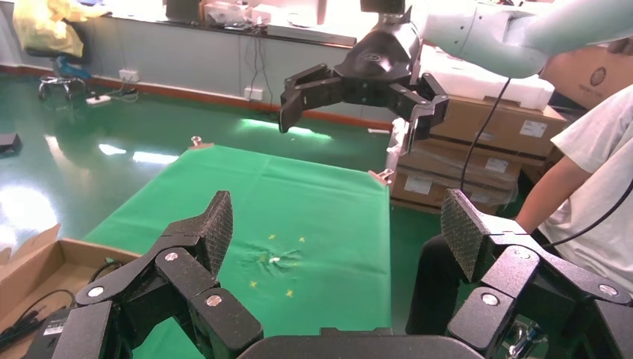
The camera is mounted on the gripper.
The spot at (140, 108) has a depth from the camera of 300 cm.
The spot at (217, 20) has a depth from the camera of 280 cm.
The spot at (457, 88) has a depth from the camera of 163 cm.
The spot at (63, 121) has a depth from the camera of 267 cm.
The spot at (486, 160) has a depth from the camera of 170 cm.
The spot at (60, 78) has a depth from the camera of 299 cm.
